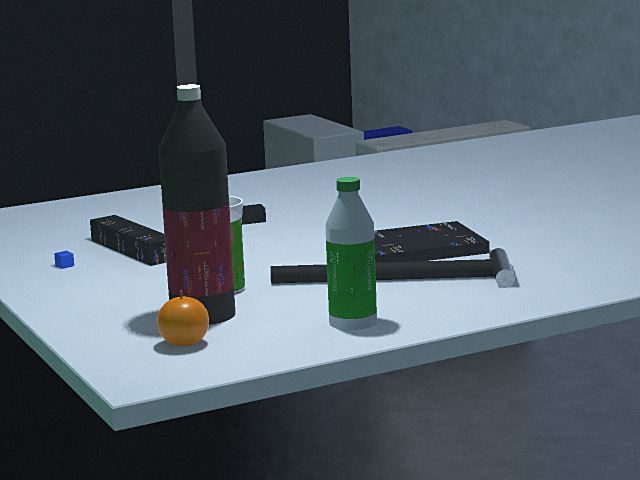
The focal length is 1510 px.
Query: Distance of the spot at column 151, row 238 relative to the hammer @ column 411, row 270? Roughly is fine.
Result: 0.4 m.
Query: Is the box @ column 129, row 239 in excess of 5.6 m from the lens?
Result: No.
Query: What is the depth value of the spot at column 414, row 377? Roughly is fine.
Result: 3.7 m.
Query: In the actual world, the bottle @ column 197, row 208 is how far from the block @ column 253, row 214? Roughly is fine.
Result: 0.5 m.
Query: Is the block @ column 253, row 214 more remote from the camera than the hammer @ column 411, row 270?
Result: Yes.
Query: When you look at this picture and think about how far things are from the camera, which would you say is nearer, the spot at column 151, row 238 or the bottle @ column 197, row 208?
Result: The bottle @ column 197, row 208.
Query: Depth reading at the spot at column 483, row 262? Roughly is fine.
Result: 2.1 m.
